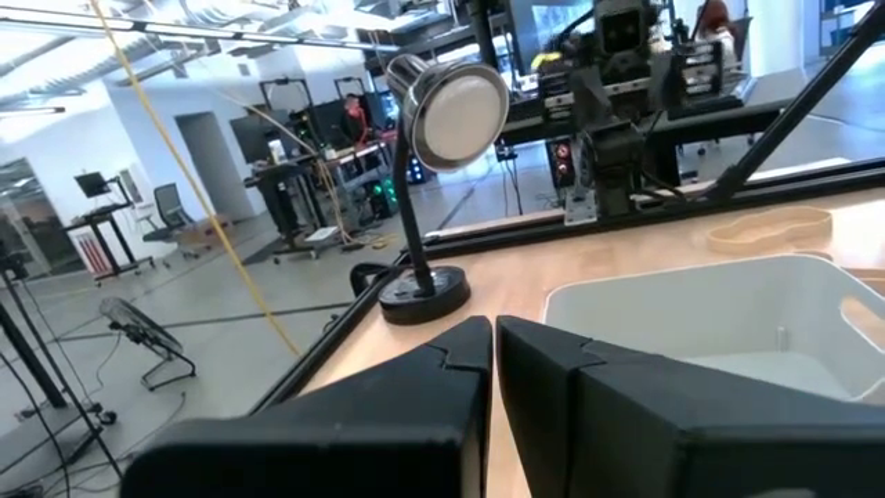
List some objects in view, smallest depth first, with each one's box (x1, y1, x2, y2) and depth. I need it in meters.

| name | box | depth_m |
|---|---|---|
| white plastic bin | [545, 255, 885, 404] | 0.341 |
| black desk lamp | [379, 54, 509, 325] | 0.475 |
| beige rubber band | [707, 206, 832, 255] | 0.546 |
| standing desk | [300, 187, 885, 498] | 0.612 |
| standing desk | [649, 69, 805, 185] | 1.030 |
| black tripod | [0, 241, 122, 477] | 2.450 |
| black floor fan | [100, 297, 196, 391] | 2.632 |
| black computer monitor | [230, 109, 299, 163] | 4.035 |
| standing desk | [243, 156, 326, 259] | 4.137 |
| standing desk | [326, 141, 393, 191] | 4.207 |
| standing desk | [64, 203, 155, 284] | 4.848 |
| black computer monitor | [75, 173, 111, 198] | 4.910 |
| black office chair | [142, 183, 199, 260] | 5.179 |

